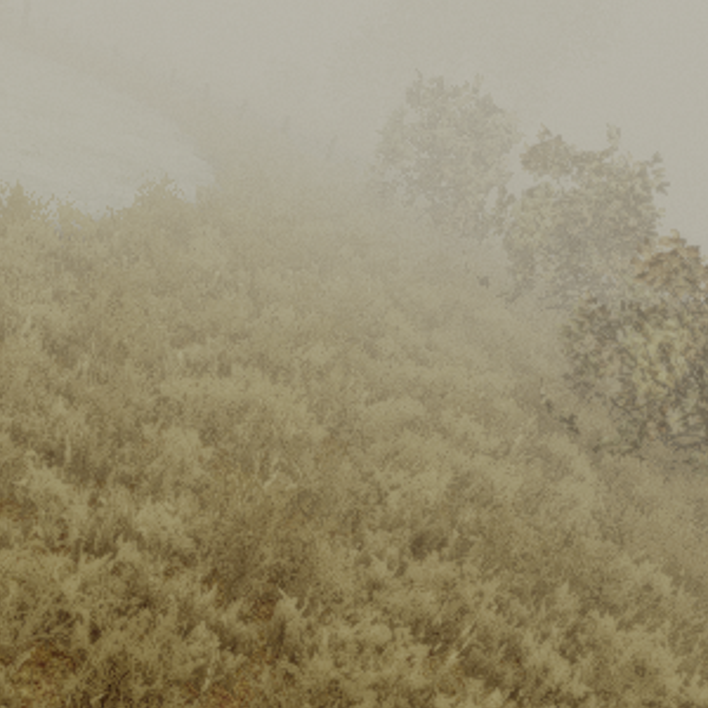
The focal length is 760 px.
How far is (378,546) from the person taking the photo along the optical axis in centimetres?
514

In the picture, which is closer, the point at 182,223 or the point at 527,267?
the point at 182,223

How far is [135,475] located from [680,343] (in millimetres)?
5433

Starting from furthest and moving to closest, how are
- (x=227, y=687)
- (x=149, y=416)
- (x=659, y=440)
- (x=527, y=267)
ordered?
(x=527, y=267) → (x=659, y=440) → (x=149, y=416) → (x=227, y=687)

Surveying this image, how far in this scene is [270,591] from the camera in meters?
4.38

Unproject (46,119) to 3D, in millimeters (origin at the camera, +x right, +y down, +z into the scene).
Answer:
(-7818, -5937, 18364)

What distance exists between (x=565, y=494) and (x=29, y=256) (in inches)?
221

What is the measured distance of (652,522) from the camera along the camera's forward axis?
658 cm

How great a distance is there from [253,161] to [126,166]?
3150 millimetres

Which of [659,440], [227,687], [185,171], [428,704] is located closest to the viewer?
[227,687]

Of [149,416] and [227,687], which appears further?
[149,416]

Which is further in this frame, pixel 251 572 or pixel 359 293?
pixel 359 293

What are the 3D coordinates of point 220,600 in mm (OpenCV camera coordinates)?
(-801, 1463, 4327)

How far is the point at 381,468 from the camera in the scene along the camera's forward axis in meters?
5.67

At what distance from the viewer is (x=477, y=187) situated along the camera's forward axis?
59.1ft

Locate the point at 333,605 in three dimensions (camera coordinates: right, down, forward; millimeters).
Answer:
(-133, 1417, 4217)

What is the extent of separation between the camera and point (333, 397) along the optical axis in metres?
6.72

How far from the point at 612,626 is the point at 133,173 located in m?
13.8

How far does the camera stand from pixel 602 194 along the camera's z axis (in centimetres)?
1287

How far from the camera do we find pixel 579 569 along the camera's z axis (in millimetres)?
5570

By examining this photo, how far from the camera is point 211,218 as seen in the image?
11.4 m

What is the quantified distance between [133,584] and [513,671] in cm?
226
